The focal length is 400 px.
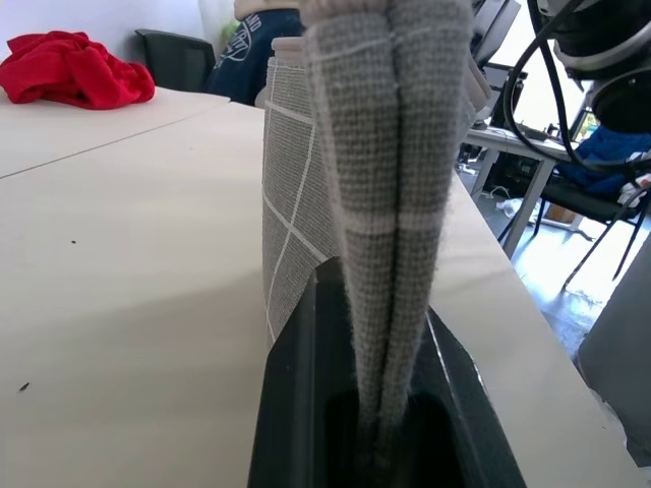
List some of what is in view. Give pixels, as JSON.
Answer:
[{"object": "plaid fabric", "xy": [386, 132]}]

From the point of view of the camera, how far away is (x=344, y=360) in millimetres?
62

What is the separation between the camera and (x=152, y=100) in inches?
24.01

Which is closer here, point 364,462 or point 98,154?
point 364,462

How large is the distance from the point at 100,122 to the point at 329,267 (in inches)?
18.29

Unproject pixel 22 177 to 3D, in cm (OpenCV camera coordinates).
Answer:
(-21.3, -4.8, 27.8)

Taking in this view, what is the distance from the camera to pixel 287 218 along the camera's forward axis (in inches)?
5.05

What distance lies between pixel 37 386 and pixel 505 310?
22.1 centimetres

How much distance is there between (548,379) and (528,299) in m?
0.073

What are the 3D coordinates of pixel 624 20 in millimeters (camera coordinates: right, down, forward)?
(182, -138, 242)

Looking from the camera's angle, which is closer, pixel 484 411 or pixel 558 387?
pixel 484 411

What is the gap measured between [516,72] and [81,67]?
48.5 centimetres

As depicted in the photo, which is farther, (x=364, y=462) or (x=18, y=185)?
(x=18, y=185)

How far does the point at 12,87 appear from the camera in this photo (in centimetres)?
45.2

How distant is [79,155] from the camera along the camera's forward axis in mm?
338

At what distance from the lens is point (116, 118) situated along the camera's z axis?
470 millimetres

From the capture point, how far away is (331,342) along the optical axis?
6.4 cm

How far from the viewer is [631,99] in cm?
27.9
